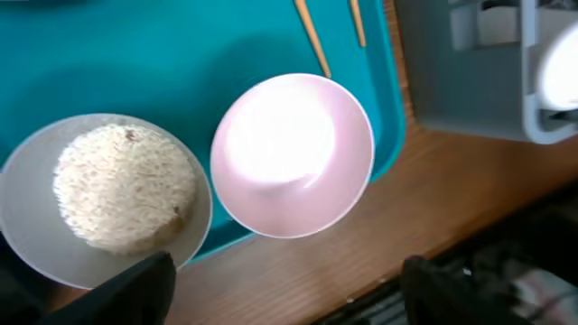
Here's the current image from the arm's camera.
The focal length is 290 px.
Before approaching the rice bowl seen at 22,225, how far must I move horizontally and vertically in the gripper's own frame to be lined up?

16.4 cm left / 4.0 cm down

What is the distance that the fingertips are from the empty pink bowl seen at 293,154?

about 15.9 cm

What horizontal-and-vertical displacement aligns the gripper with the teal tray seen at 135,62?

10.9 cm left / 4.6 cm up

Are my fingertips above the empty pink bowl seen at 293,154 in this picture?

no

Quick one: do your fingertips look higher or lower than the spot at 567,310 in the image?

higher

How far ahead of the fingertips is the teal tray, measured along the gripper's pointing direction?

about 14.5 cm

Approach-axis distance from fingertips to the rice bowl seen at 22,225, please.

about 7.2 cm

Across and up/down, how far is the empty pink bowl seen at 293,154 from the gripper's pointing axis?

0.3 cm right / 3.1 cm down

